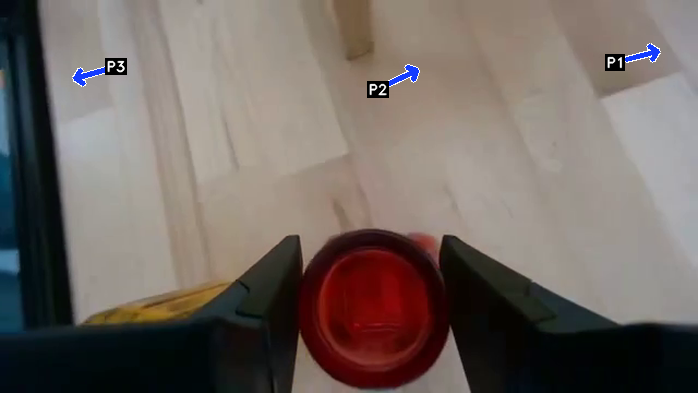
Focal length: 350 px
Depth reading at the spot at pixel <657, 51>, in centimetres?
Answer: About 19.9 cm.
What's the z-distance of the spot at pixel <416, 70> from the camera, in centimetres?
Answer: About 21.9 cm.
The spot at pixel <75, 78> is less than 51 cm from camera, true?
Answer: Yes.
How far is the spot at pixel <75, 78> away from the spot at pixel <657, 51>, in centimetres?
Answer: About 38.2 cm.
